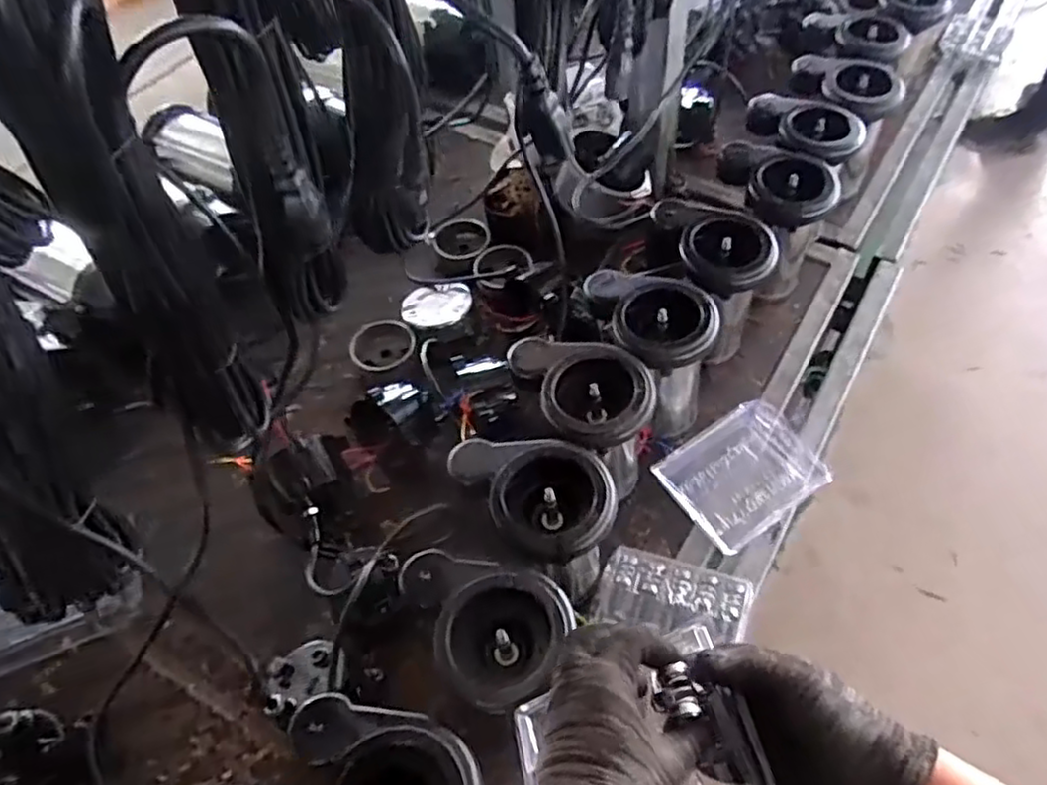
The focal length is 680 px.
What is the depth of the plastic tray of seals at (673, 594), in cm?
76.3
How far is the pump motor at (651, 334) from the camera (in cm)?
84.8
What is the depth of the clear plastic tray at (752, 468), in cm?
85.5
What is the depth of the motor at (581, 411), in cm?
78.8
